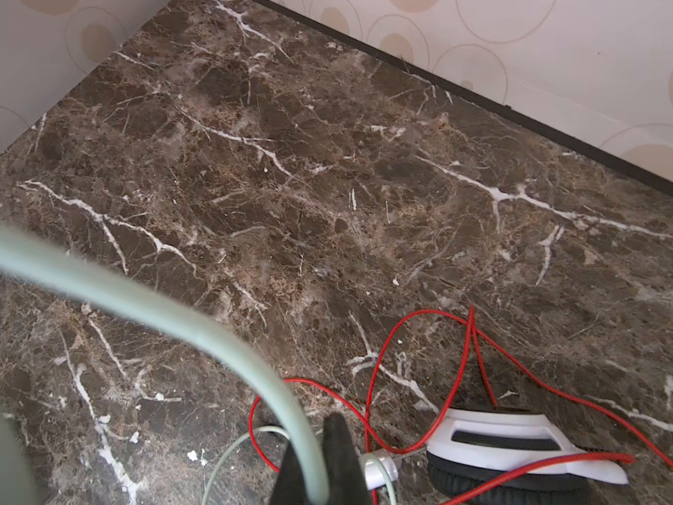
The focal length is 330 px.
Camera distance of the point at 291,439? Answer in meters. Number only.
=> 0.072
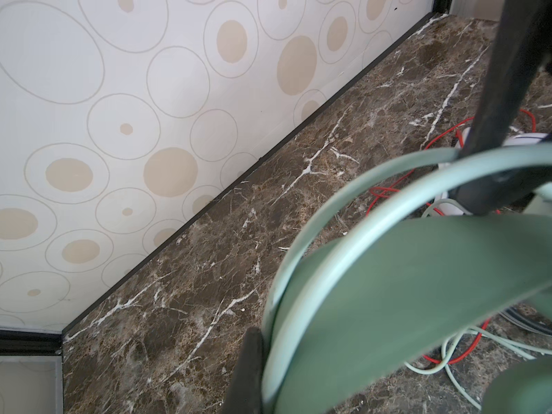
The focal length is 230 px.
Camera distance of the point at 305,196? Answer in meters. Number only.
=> 0.447
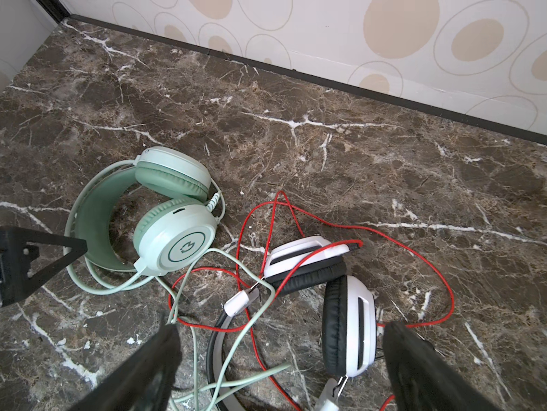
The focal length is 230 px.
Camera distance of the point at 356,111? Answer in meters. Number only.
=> 0.409
